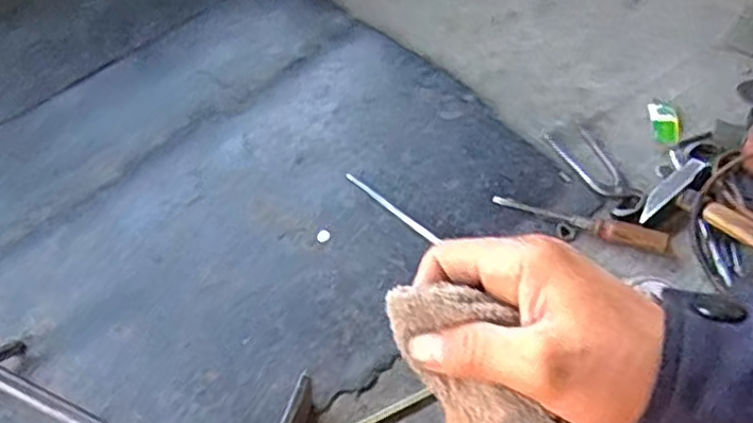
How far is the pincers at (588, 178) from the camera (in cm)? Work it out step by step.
Edges: (547, 132), (627, 215)
Actual size ≈ 15.4 cm
Apparent size = √((627 - 547)² + (215 - 132)²) = 115 px
Focal length ≈ 710 px
Depth = focal length · actual size / apparent size = 710 · 15.4 / 115 = 95.1 cm
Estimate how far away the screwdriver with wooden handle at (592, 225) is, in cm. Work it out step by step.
Edges: (492, 201), (670, 243)
Actual size ≈ 23.3 cm
Apparent size = √((670 - 492)² + (243 - 201)²) = 183 px
Depth = focal length · actual size / apparent size = 710 · 23.3 / 183 = 90.4 cm
